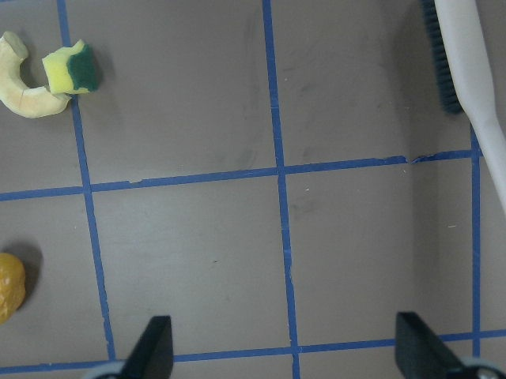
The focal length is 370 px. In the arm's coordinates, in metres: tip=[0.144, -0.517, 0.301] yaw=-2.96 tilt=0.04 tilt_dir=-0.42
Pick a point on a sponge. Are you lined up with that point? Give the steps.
Sponge: at (69, 67)
Where the gripper would land: (272, 218)
Gap right in the picture ≈ -0.217 m
Gap up in the picture ≈ 0.176 m
Picture right, in the arm's axes = (cos(yaw), sin(yaw)) = (cos(-2.96), sin(-2.96)) = (-0.984, -0.181)
Picture up, in the arm's axes = (-sin(yaw), cos(yaw)) = (0.181, -0.984)
Move = gap right · picture right + gap up · picture up = -0.217 · (-0.984, -0.181) + 0.176 · (0.181, -0.984) = (0.245, -0.134) m
Goal = tip + move = (0.144, -0.517) + (0.245, -0.134) = (0.389, -0.651) m
Length of the move = √(0.245² + (-0.134)²) = 0.279 m
Lined up (within 0.02 m)? 0.279 ≥ 0.02, so no
